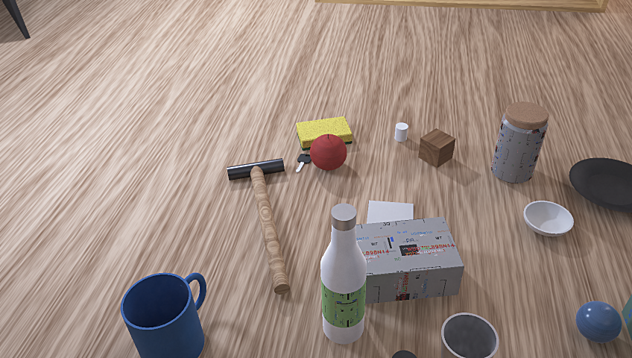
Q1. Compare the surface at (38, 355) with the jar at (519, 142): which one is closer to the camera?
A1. the surface at (38, 355)

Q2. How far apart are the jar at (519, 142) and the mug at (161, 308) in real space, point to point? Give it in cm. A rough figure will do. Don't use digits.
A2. sixty-six centimetres

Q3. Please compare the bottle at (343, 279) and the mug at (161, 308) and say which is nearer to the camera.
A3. the bottle

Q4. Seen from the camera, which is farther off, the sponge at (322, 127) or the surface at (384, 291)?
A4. the sponge at (322, 127)

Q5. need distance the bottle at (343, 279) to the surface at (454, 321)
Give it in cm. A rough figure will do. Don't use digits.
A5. sixteen centimetres

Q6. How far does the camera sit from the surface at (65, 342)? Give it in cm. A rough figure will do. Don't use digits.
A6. seventy-six centimetres

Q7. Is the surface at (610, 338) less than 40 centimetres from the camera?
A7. no

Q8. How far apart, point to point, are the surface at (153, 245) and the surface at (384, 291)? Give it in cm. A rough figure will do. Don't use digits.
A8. forty-one centimetres

